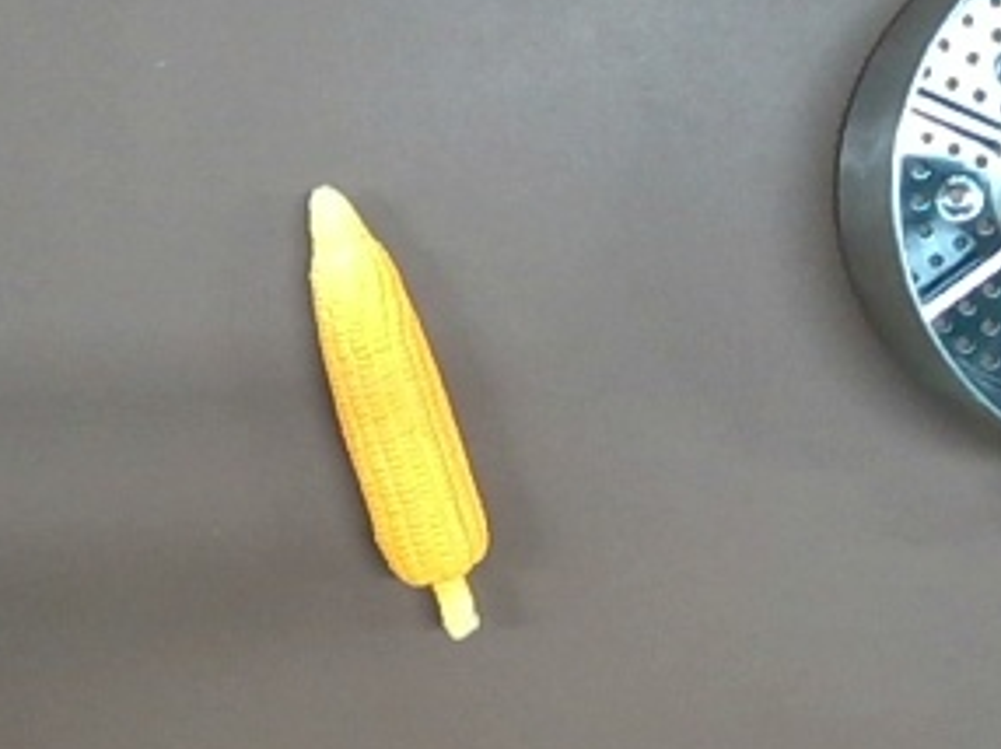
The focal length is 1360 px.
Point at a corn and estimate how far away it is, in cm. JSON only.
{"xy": [397, 421], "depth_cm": 57.7}
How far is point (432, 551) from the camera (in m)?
0.59
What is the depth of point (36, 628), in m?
0.64
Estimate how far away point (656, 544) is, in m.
0.63
